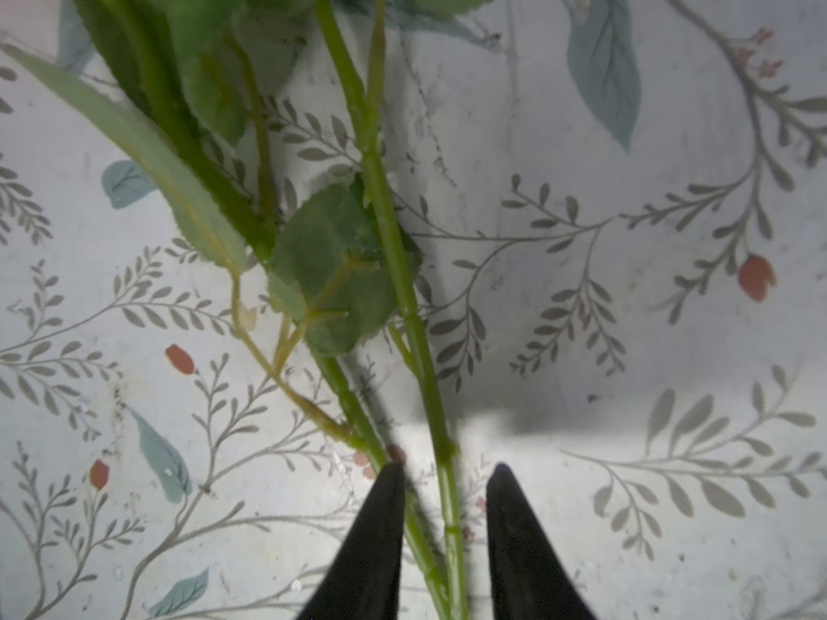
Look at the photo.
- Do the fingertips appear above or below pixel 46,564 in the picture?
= Above
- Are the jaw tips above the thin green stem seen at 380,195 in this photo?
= No
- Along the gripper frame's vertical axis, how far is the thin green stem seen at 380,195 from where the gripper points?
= 6.0 cm up
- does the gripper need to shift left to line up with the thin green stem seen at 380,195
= Yes
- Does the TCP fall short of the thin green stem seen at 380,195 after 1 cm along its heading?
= Yes
